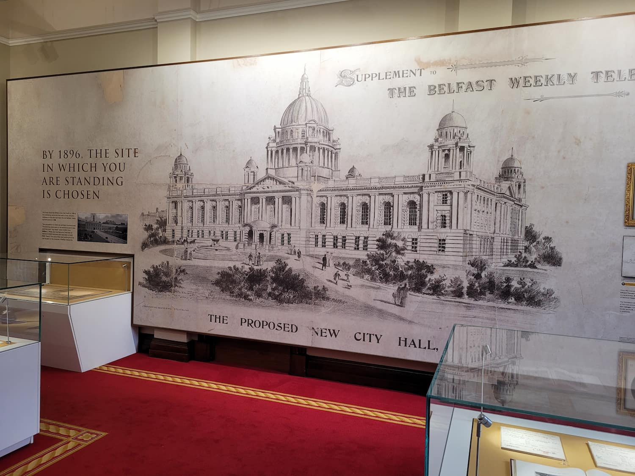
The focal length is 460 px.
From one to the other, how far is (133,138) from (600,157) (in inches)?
208

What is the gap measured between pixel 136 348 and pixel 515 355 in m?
5.22

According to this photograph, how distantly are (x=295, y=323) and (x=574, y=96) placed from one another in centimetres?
358

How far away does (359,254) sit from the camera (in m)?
4.93

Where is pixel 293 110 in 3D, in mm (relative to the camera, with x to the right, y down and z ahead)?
(-273, -1436, 5172)

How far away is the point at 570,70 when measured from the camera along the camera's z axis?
4.19m

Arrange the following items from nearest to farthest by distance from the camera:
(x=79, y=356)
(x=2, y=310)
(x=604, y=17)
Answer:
(x=2, y=310) < (x=604, y=17) < (x=79, y=356)

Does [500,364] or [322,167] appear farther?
[322,167]

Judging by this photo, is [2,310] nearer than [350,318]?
Yes

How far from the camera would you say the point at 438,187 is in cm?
463

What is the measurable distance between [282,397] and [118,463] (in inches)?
68.0

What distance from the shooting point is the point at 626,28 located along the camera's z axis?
400 cm

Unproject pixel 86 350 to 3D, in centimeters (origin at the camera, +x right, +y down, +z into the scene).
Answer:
(-270, 131, 538)

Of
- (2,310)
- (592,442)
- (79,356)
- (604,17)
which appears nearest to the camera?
(592,442)

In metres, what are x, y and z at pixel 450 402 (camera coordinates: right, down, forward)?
(0.50, 0.63, 1.75)

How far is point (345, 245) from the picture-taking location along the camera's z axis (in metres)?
4.99

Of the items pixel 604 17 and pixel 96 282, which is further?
pixel 96 282

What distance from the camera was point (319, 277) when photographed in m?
5.09

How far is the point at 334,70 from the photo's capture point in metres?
5.00

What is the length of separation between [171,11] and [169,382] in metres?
4.61

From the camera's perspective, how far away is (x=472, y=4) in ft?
15.5

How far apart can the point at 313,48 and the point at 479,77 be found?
1.98 meters

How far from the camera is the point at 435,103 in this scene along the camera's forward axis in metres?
4.62
